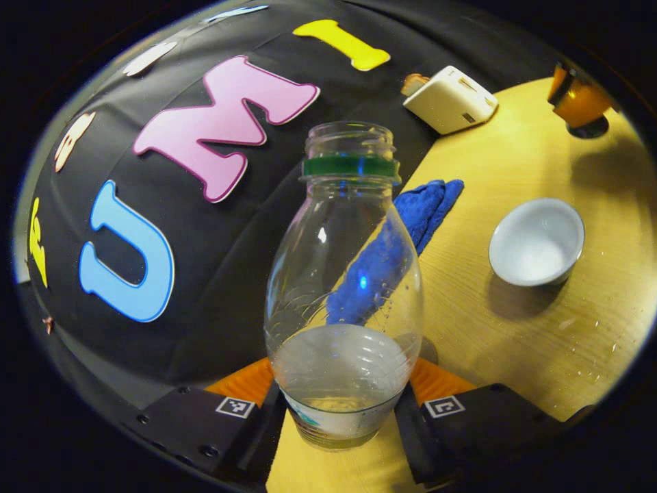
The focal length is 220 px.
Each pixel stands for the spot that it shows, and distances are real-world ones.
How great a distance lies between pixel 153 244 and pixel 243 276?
0.220 m

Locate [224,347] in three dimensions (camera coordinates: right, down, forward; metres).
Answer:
(-0.264, 0.284, 0.449)

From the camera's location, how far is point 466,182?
31.1 centimetres

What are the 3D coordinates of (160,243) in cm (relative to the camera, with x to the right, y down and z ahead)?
(-35.1, -0.9, 35.9)

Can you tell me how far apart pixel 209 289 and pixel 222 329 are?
0.119m

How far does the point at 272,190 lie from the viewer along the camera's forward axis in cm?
40.9

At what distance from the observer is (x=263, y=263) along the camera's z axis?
43.7 cm

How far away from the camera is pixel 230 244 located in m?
0.409

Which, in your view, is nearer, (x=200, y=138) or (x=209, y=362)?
(x=200, y=138)

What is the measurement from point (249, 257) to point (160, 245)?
7.99 inches

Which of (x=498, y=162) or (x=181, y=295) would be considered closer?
(x=498, y=162)

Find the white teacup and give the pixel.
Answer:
(536, 241)

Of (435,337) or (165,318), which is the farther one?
(165,318)

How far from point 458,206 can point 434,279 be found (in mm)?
144

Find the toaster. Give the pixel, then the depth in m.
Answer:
[452, 100], 0.341 m

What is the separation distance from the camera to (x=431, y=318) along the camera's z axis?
0.221 m

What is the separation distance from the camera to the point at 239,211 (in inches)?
15.72

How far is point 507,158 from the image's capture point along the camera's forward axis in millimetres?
240

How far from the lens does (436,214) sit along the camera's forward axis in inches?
12.39
